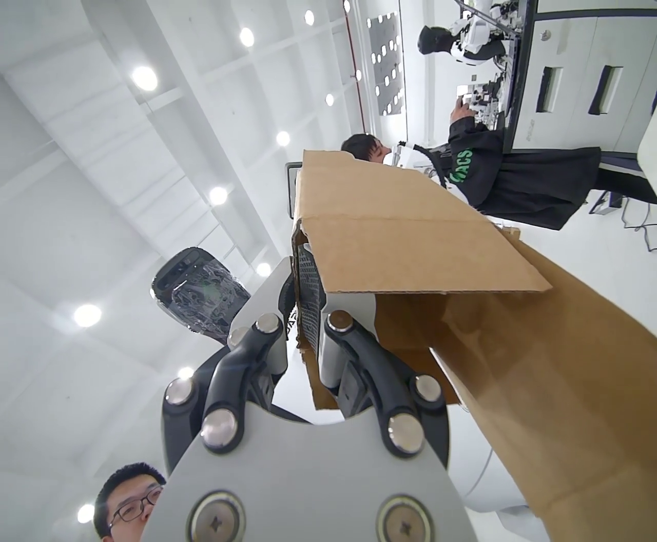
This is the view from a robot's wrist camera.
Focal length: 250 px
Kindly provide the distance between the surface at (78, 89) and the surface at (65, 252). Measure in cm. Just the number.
146
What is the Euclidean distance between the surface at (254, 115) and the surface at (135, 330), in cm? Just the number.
351
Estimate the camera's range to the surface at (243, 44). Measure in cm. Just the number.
341
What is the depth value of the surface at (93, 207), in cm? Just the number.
235
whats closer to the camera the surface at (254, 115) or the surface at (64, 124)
surface at (64, 124)
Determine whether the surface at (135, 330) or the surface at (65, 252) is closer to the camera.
surface at (65, 252)
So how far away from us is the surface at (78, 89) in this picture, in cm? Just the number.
196
